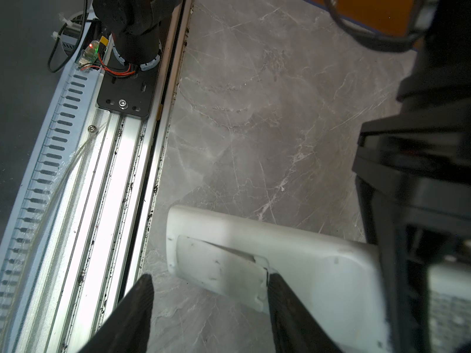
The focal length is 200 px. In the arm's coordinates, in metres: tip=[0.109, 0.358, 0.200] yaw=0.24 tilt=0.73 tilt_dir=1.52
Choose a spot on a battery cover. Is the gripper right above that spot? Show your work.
Battery cover: pixel (213, 268)
Where the gripper would land: (200, 270)
Gap right in the picture ~ 0.008 m
Gap up in the picture ~ 0.001 m
Picture right, in the arm's axes = (cos(yaw), sin(yaw)) = (cos(0.24), sin(0.24)) = (0.971, 0.238)
Picture up, in the arm's axes = (-sin(yaw), cos(yaw)) = (-0.238, 0.971)
Move = gap right * picture right + gap up * picture up = 0.008 * (0.971, 0.238) + 0.001 * (-0.238, 0.971) = (0.008, 0.003) m
Target = tip + move = (0.109, 0.358) + (0.008, 0.003) = (0.117, 0.361) m
Distance to move = sqrt(0.008**2 + 0.003**2) = 0.009 m
Lined up (within 0.02 m)? 0.009 < 0.02, so yes
